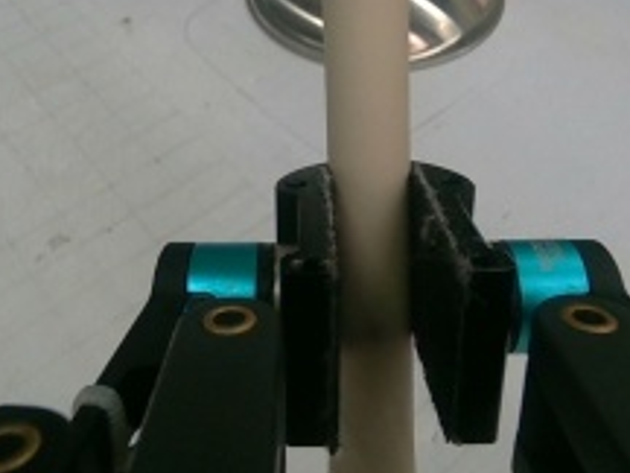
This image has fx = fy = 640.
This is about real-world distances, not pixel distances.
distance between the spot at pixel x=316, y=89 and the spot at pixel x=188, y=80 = 6.5cm
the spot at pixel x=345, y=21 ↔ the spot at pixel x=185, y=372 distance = 5.7cm
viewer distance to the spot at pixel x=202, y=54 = 32.6cm
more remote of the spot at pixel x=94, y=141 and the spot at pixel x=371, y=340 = the spot at pixel x=94, y=141
